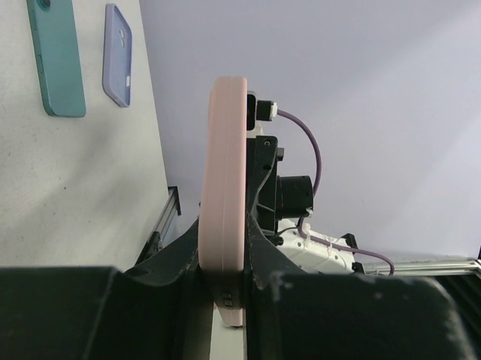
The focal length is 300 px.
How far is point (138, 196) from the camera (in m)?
0.564
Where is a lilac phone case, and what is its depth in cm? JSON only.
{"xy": [117, 43], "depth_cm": 47.0}
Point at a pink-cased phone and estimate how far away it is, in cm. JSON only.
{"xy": [222, 202], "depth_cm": 8.0}
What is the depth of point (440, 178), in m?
0.844
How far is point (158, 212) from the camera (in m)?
0.690
